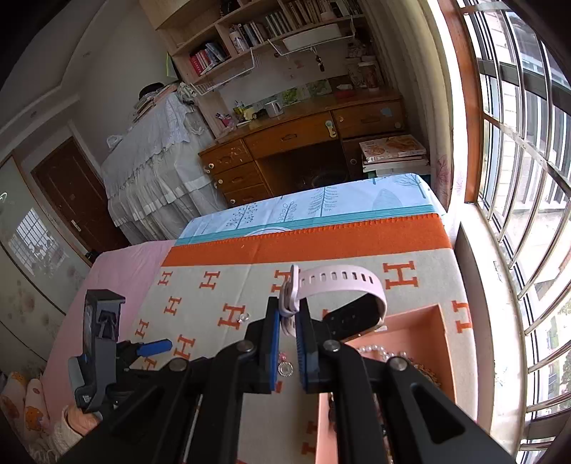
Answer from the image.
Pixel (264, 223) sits 48.4 cm from the camera.
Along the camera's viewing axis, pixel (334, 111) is 85.1 cm out.
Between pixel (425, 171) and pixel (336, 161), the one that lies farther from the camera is pixel (336, 161).
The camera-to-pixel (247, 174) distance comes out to 124.9 cm.
